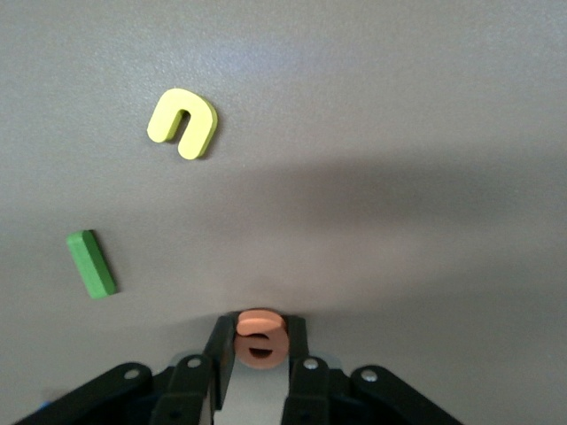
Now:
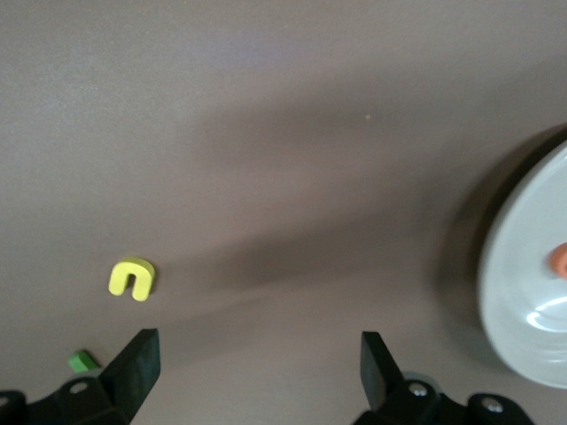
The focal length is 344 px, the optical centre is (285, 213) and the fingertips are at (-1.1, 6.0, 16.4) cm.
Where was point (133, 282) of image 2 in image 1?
[183, 126]
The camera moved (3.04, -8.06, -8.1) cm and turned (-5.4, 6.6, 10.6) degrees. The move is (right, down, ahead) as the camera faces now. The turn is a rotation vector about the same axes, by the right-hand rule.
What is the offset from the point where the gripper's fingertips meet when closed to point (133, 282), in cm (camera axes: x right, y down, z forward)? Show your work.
Same point in image 1: (183, 126)
Lens distortion: small
With the camera's turn undone = (183, 126) rotated by (5.4, -6.6, -10.6) degrees = (116, 112)
Parallax in y = 112 - 282 = -170 px
Pixels from centre = 112 - 213 = -101 px
Depth = (focal length × move down - pixels from centre × move ahead) / parallax = (344 × (-8.06) - (-101) × (-8.1)) / (-170) = (-2772.64 - 818.1) / (-170) = -3590.74 / (-170) = 21.1 cm
Right of the camera = (x - centre x) × depth / focal length = (133 - 285) × 21.1 / 344 = -9.3 cm
Down from the camera = (y - centre y) × depth / focal length = (282 - 213) × 21.1 / 344 = 4.2 cm
Offset = (right, down, depth) - fingertips = (-9.3, 4.2, 21.1) - (-1.1, 6.0, 16.4) = (-8.2, -1.8, 4.7) cm
Would closing now pinch that exact spot? no
